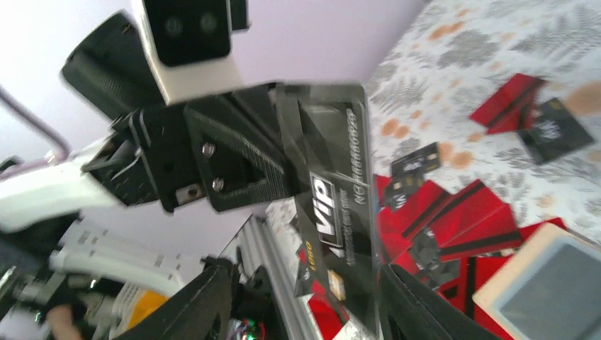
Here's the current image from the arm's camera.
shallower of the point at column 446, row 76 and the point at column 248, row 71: the point at column 446, row 76
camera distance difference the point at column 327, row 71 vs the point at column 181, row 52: 59cm
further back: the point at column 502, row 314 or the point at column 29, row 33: the point at column 29, row 33
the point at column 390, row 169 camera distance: 51cm
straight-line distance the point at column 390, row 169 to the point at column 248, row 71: 40cm
